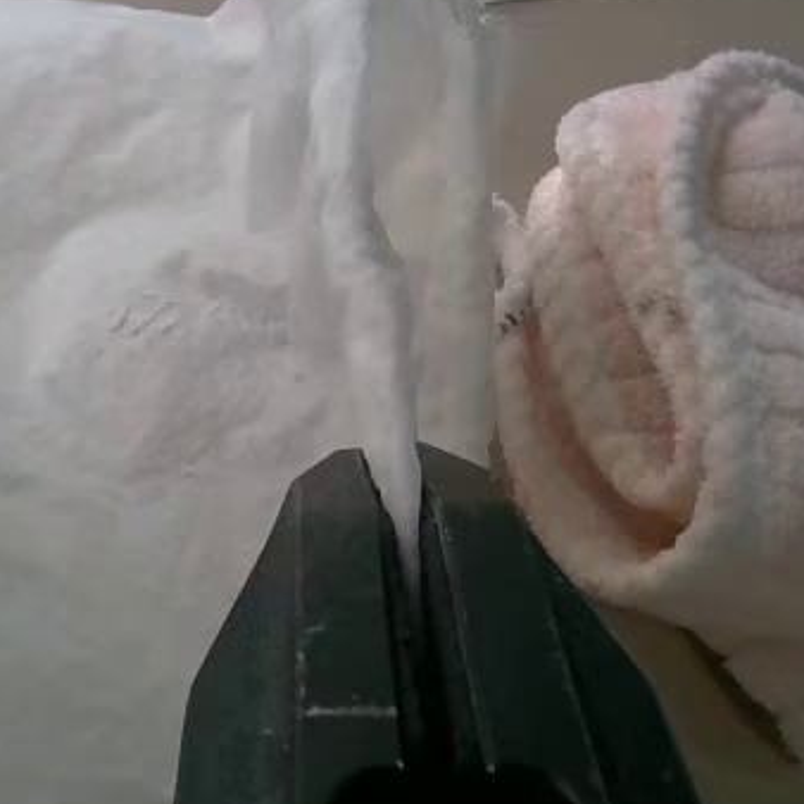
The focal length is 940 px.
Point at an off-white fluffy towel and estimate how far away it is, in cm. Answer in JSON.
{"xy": [779, 312], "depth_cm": 14.6}
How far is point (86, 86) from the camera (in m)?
0.202
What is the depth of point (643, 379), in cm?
15.5
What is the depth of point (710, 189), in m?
0.156
